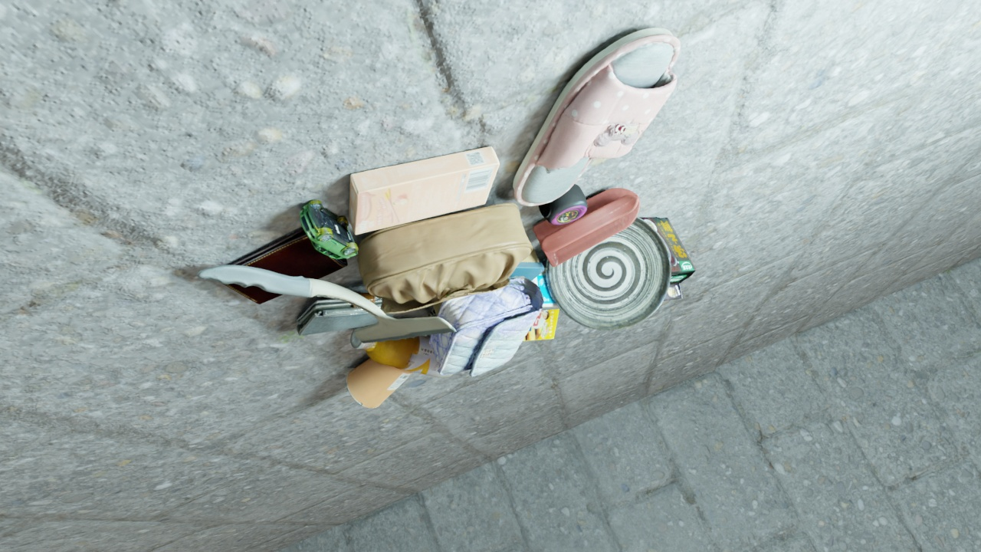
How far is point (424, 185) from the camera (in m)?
0.741
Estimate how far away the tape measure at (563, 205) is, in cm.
89.8
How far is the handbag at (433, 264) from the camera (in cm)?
84.7
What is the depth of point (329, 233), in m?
0.724
